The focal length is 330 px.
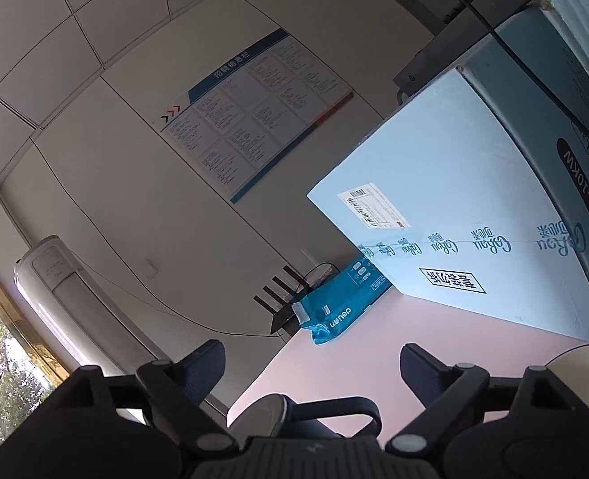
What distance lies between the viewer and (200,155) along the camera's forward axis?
76.06 inches

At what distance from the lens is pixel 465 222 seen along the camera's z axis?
10.81 inches

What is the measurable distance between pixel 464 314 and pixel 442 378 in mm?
401

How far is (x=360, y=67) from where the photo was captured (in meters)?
2.21

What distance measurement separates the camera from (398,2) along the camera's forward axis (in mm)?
2377

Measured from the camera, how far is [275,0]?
2.14 meters

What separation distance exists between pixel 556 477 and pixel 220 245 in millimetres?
1932

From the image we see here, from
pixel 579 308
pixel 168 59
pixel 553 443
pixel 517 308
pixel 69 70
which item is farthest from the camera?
pixel 168 59

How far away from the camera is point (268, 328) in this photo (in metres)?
1.90

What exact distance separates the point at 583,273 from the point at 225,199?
188.7 centimetres

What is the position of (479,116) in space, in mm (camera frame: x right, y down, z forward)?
(110, -77, 169)

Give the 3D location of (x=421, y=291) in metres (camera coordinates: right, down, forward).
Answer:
(0.217, 0.087, 0.537)

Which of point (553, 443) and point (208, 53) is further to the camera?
point (208, 53)

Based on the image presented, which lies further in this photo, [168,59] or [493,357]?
[168,59]

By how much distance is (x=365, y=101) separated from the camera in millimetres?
2190

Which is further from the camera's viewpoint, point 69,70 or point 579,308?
point 69,70

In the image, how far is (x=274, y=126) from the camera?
80.33 inches

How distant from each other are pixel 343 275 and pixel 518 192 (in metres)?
0.65

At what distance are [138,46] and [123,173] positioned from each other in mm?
985

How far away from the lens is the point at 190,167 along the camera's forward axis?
1915mm

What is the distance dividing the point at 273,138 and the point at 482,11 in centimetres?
191.0

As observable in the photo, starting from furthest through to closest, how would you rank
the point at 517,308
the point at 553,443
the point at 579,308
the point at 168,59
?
the point at 168,59
the point at 517,308
the point at 579,308
the point at 553,443

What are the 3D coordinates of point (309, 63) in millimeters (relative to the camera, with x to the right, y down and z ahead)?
(90, -1256, 2133)
